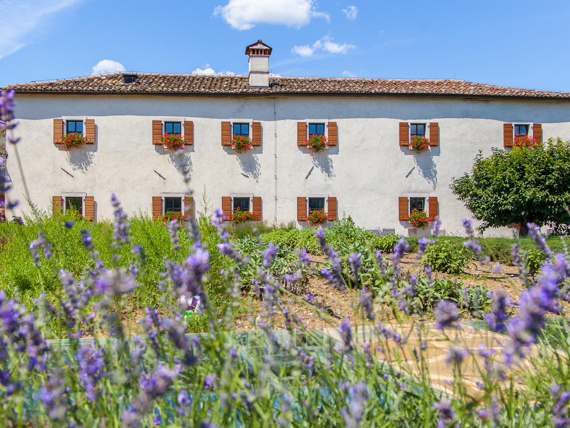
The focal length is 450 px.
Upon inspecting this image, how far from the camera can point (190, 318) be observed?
4018mm

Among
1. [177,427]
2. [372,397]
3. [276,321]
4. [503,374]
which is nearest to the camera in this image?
[503,374]

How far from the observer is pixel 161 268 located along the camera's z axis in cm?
462

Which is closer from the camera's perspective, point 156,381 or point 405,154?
point 156,381

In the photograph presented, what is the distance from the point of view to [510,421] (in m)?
1.28

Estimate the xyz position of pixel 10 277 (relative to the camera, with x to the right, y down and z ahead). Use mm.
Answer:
(-3060, 710, 5004)

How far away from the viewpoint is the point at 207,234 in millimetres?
4211

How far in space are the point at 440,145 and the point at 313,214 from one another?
17.5 ft

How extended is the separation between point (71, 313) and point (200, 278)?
1.08 m

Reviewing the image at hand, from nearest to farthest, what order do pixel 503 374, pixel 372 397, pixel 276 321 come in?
pixel 503 374, pixel 372 397, pixel 276 321

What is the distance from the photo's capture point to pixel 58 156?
15.4 meters

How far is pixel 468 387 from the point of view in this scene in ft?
7.41

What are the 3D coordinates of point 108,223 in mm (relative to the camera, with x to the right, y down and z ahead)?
(-3526, 189, 9005)

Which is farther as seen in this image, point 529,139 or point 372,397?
point 529,139

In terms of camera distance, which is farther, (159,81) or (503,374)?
(159,81)

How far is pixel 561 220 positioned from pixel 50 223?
12.4 meters

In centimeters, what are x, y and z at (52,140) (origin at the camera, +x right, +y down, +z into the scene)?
(-801, -253, 1545)

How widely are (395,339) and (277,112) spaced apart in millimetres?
15037

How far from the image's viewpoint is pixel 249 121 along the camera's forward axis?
15919 mm

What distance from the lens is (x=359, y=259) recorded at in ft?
6.48

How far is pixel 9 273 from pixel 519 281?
683 centimetres

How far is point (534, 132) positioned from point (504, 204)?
5537 mm

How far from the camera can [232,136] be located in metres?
15.8
